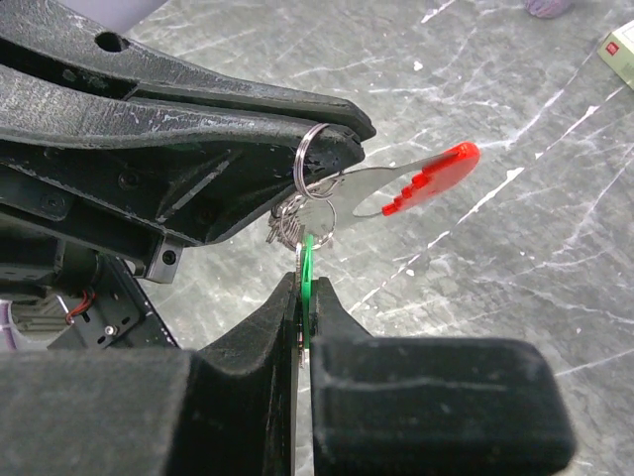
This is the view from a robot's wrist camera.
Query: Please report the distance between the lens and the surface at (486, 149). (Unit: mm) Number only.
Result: 449
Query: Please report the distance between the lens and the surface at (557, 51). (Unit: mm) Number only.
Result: 467
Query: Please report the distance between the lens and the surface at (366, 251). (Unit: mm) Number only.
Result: 438
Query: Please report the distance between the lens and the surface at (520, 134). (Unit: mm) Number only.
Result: 448
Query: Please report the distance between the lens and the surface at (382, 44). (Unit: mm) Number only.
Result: 498
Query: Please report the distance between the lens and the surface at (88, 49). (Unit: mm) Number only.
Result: 113
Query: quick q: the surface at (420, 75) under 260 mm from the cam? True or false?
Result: false
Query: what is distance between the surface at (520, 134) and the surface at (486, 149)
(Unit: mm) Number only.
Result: 43
